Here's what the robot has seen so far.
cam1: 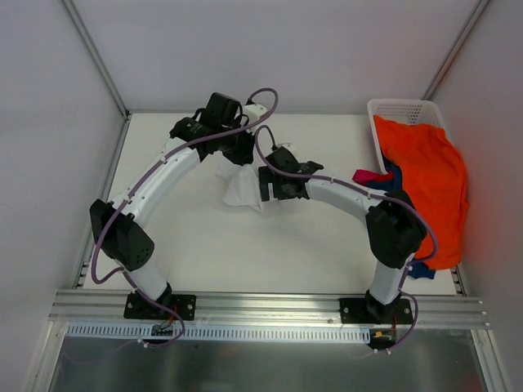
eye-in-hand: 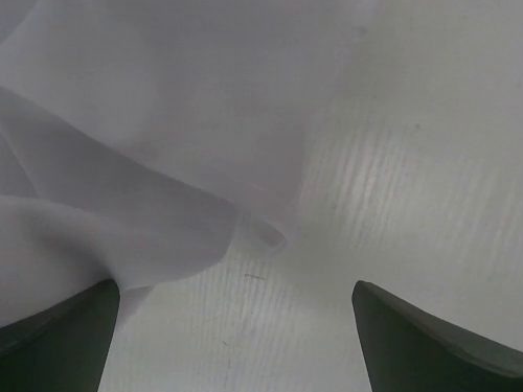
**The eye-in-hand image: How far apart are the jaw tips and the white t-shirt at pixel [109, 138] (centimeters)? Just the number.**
9.0

